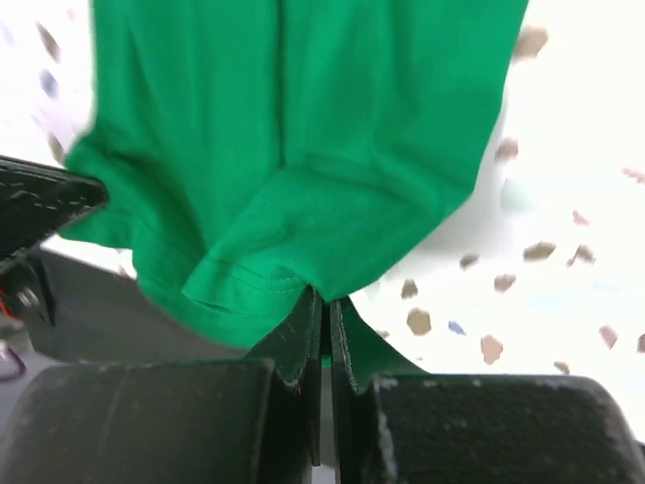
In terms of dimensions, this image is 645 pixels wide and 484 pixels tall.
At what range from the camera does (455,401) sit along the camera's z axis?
0.032 meters

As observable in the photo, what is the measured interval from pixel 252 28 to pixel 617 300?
214 mm

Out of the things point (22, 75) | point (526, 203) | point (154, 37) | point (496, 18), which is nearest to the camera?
point (496, 18)

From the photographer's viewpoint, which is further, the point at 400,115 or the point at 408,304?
the point at 408,304

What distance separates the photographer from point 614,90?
0.494ft

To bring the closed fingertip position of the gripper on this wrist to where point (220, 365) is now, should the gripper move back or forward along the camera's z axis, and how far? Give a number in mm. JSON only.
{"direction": "back", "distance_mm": 115}

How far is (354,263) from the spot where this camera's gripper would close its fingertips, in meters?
0.023

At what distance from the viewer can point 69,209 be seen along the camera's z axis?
0.202m

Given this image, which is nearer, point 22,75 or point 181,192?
point 181,192

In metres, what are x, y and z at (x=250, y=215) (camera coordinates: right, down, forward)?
(-0.038, -0.016, 0.187)

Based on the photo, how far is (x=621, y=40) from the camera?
144mm

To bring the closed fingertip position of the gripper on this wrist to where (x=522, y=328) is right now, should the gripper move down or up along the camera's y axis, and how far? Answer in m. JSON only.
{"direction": "down", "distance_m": 0.023}

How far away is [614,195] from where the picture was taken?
0.539 ft

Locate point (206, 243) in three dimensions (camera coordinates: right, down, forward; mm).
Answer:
(-72, -3, 230)

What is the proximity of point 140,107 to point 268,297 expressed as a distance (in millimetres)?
128

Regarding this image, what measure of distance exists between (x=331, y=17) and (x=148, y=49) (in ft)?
0.326

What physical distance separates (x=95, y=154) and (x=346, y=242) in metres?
0.159

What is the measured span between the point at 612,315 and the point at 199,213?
0.719 ft

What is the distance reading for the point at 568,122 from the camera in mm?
160

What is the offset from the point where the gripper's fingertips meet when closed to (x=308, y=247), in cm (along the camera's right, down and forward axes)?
(-0.8, -1.8, 2.3)

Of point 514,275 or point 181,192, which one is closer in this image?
point 514,275

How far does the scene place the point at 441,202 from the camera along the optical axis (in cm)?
17.9

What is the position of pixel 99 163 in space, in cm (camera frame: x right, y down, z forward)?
(-13.2, -4.8, 22.5)

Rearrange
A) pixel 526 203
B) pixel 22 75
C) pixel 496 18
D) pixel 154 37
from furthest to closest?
pixel 22 75, pixel 154 37, pixel 526 203, pixel 496 18

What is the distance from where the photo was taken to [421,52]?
0.549 ft

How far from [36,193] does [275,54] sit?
13.3cm

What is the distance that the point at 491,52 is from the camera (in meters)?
0.157
